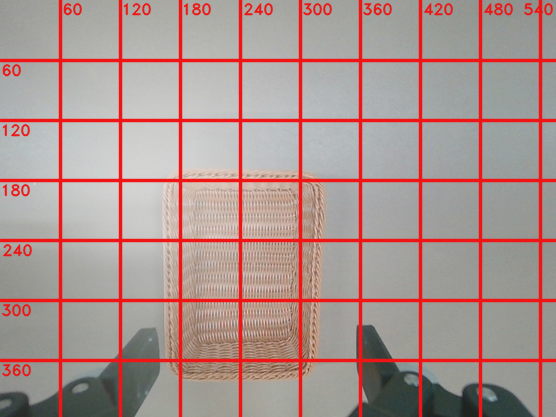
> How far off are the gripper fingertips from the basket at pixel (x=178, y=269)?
0.405 meters
